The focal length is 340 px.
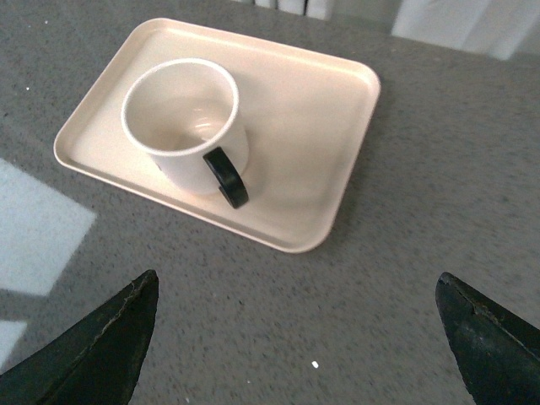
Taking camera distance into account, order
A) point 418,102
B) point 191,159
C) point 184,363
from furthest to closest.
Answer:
point 418,102, point 184,363, point 191,159

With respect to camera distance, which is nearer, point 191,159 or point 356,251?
point 191,159

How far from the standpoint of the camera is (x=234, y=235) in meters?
0.311

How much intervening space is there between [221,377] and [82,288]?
15.1 cm

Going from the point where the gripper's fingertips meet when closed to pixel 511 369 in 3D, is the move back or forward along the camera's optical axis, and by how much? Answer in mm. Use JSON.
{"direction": "back", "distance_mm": 28}

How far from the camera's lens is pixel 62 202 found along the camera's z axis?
0.341 m

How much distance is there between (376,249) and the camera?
0.296 meters

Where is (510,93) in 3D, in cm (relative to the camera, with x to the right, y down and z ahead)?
(25.2, -11.9, 35.0)

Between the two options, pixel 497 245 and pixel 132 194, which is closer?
pixel 497 245

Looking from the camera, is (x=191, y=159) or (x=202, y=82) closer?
(x=191, y=159)

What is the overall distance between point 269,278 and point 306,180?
0.332 ft

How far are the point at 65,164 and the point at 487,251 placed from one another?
0.409 metres

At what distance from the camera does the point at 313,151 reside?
0.338m

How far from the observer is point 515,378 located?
7.2 centimetres

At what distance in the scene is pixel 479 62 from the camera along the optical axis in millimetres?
369

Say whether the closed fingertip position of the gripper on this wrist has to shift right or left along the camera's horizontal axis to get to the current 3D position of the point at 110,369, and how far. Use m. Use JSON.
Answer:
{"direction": "left", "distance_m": 0.043}

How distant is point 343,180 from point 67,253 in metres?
0.272

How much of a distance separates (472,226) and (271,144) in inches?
7.96

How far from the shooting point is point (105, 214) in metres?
0.331

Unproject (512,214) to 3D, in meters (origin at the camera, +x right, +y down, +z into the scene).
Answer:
(0.217, 0.007, 0.299)

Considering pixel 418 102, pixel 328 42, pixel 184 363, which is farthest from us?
pixel 328 42

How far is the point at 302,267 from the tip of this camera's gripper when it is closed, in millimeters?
198

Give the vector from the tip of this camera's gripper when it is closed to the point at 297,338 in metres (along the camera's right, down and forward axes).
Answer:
(0.014, 0.085, 0.173)

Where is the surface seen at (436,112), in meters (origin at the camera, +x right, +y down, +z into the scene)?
(0.173, -0.098, 0.347)

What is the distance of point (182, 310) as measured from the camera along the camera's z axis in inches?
11.37

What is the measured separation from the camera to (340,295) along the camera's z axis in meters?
0.283

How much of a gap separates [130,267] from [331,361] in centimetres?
19.4
